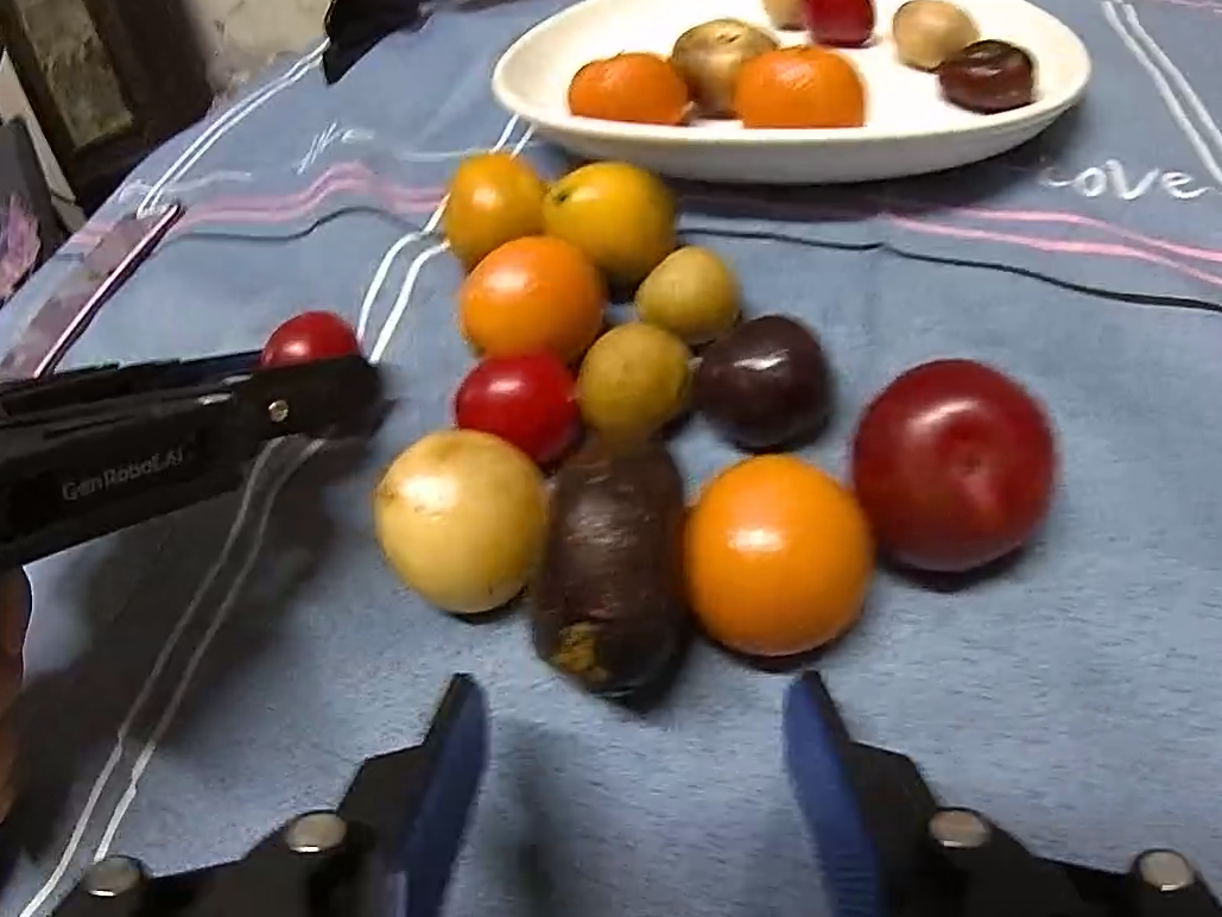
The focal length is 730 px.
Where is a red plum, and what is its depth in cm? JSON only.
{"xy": [954, 447], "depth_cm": 11.7}
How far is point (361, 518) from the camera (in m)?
0.179
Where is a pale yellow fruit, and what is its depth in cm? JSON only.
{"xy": [461, 522], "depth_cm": 13.9}
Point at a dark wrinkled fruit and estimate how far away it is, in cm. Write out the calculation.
Location: (609, 551)
Edges: (610, 440), (610, 700)
Span in pixels = 700 − 440 = 260 px
Actual span ≈ 4.5 cm
Depth = focal length × actual span ÷ span in pixels = 730 × 4.5 ÷ 260 = 12.6 cm
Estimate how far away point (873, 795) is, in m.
0.083
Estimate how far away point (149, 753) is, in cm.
14.9
